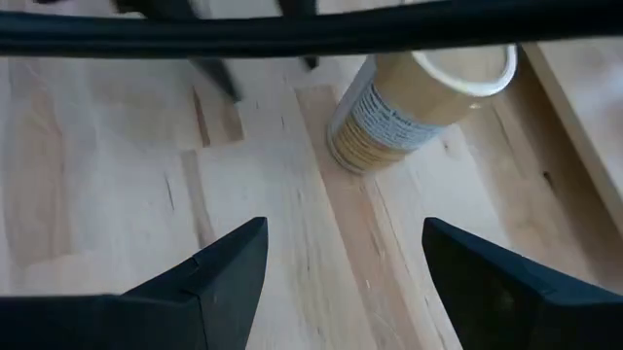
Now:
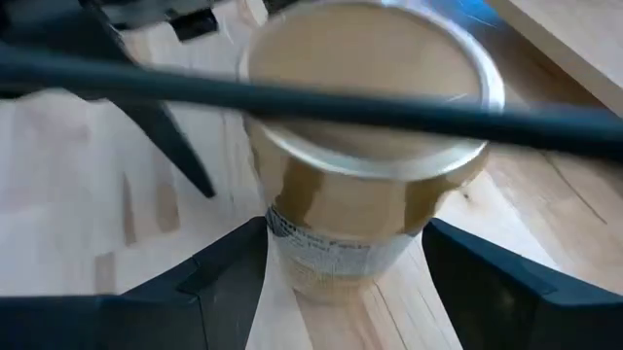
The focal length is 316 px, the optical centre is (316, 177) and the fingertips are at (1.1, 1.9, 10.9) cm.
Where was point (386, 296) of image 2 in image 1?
[385, 199]
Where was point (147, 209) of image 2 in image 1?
[216, 118]
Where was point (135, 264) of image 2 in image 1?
[214, 164]
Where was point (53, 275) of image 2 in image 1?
[148, 165]
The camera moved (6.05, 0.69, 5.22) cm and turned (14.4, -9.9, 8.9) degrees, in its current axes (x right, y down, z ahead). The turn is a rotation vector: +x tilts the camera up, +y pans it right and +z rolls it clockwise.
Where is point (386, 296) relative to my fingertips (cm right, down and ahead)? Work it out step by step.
Same point in image 1: (385, 199)
Lens distortion: small
Without the rotation = (385, 199) rotated by (-14.4, 9.9, -8.9) degrees = (460, 269)
Parallax in x = 460 - 386 = 74 px
Pixels from centre = 460 - 316 = 144 px
Depth = (focal length · move right - pixels from centre · move ahead) / parallax = (316 · 6.05 - 144 · 5.22) / 74 = (1911.8 - 751.68) / 74 = 1160.12 / 74 = 15.7 cm
Right of the camera = (x - centre x) · depth / focal length = (386 - 316) · 15.7 / 316 = 3.5 cm
Down from the camera = (y - centre y) · depth / focal length = (296 - 177) · 15.7 / 316 = 5.9 cm
From the fingertips = (right, down, depth) - fingertips = (3.5, 5.9, 15.7) - (1.1, 1.9, 10.9) = (2.4, 4.0, 4.8) cm
If I closed now, would that point be between the fingertips? no
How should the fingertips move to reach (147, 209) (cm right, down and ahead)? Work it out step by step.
Same point in image 1: (216, 118)
Lens distortion: small
Without the rotation = (216, 118) rotated by (-14.4, 9.9, -8.9) degrees = (273, 210)
Parallax in x = 273 - 147 = 126 px
Pixels from centre = 273 - 316 = -43 px
Depth = (focal length · move right - pixels from centre · move ahead) / parallax = (316 · 6.05 - (-43) · 5.22) / 126 = (1911.8 - (-224.46)) / 126 = 2136.26 / 126 = 17.0 cm
Right of the camera = (x - centre x) · depth / focal length = (147 - 316) · 17.0 / 316 = -9.1 cm
Down from the camera = (y - centre y) · depth / focal length = (209 - 177) · 17.0 / 316 = 1.7 cm
From the fingertips = (right, down, depth) - fingertips = (-9.1, 1.7, 17.0) - (1.1, 1.9, 10.9) = (-10.2, -0.2, 6.1) cm
If I closed now, would that point be between the fingertips? no
